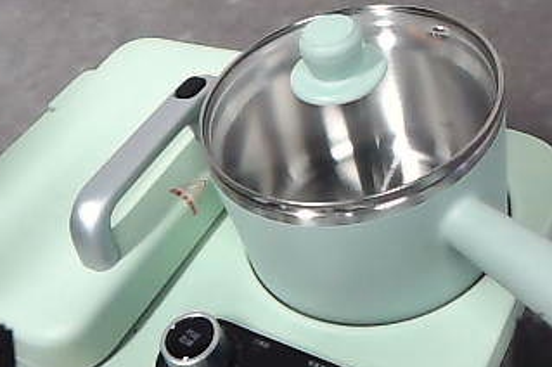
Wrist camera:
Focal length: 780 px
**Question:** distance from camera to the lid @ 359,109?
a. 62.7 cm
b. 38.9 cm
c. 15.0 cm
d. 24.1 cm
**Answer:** b. 38.9 cm

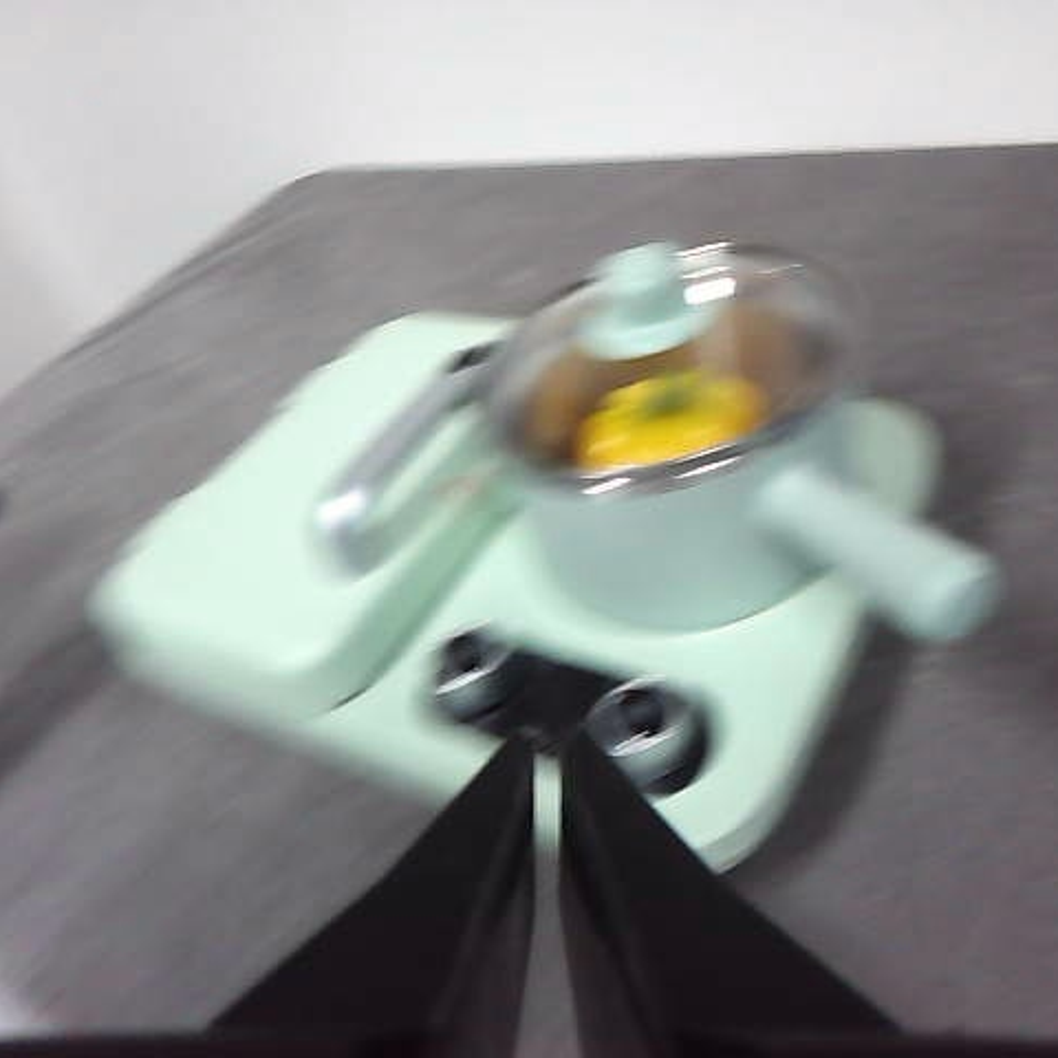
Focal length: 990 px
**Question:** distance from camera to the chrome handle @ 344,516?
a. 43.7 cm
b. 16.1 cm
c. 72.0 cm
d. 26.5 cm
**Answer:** a. 43.7 cm

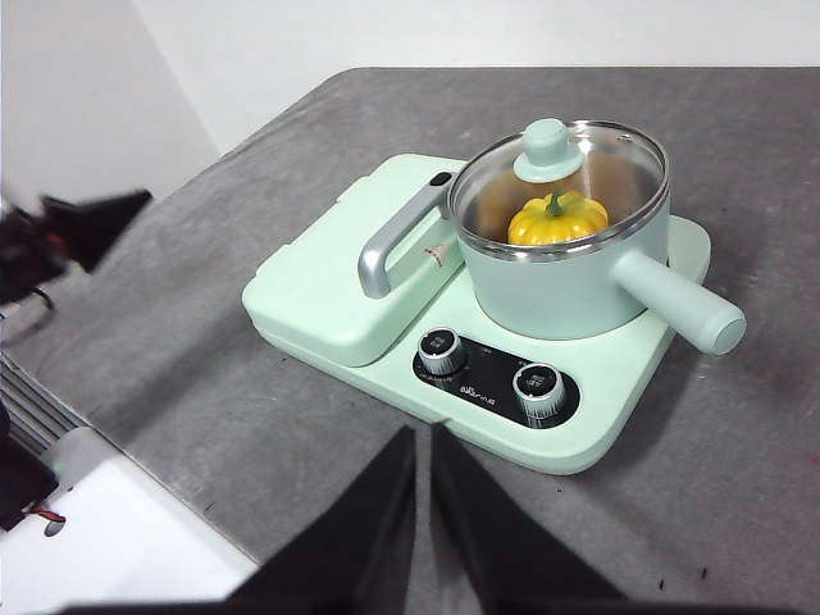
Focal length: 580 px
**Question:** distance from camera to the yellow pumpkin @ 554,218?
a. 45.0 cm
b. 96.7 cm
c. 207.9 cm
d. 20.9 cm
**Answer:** a. 45.0 cm

